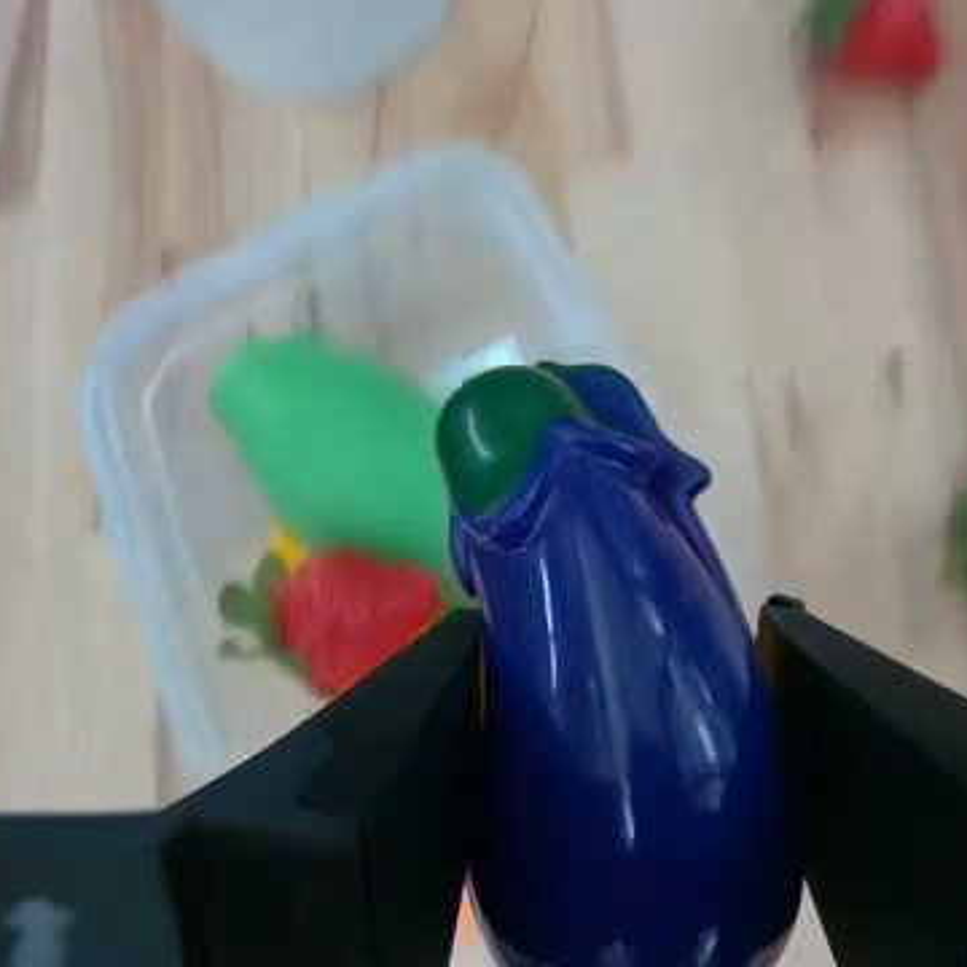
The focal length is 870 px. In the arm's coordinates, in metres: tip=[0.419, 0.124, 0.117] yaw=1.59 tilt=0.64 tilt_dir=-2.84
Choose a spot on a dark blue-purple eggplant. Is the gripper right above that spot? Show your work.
Dark blue-purple eggplant: pixel (613, 619)
Going straight down, the gripper lands at: (616, 644)
Offset right in the image ~ 0.004 m
Offset up in the image ~ 0.000 m
Image right, in the arm's axes = (cos(yaw), sin(yaw)) = (cos(1.59), sin(1.59)) = (-0.019, 1.000)
Image up, in the arm's axes = (-sin(yaw), cos(yaw)) = (-1.000, -0.019)
Move = offset right * image right + offset up * image up = 0.004 * (-0.019, 1.000) + 0.000 * (-1.000, -0.019) = (0.000, 0.004) m
Target = tip + move = (0.419, 0.124) + (0.000, 0.004) = (0.419, 0.128) m
Length of the move = sqrt(0.000**2 + 0.004**2) = 0.004 m
Lined up (within 0.02 m)? 0.004 < 0.02, so yes
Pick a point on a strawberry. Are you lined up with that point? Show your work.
Strawberry: pixel (345, 616)
Going straight down, the gripper lands at: (616, 644)
Offset right in the image ~ -0.063 m
Offset up in the image ~ 0.012 m
Image right, in the arm's axes = (cos(yaw), sin(yaw)) = (cos(1.59), sin(1.59)) = (-0.019, 1.000)
Image up, in the arm's axes = (-sin(yaw), cos(yaw)) = (-1.000, -0.019)
Move = offset right * image right + offset up * image up = -0.063 * (-0.019, 1.000) + 0.012 * (-1.000, -0.019) = (-0.011, -0.063) m
Target = tip + move = (0.419, 0.124) + (-0.011, -0.063) = (0.408, 0.061) m
Length of the move = sqrt((-0.011)**2 + (-0.063)**2) = 0.064 m
Lined up (within 0.02 m)? 0.064 >= 0.02, so no
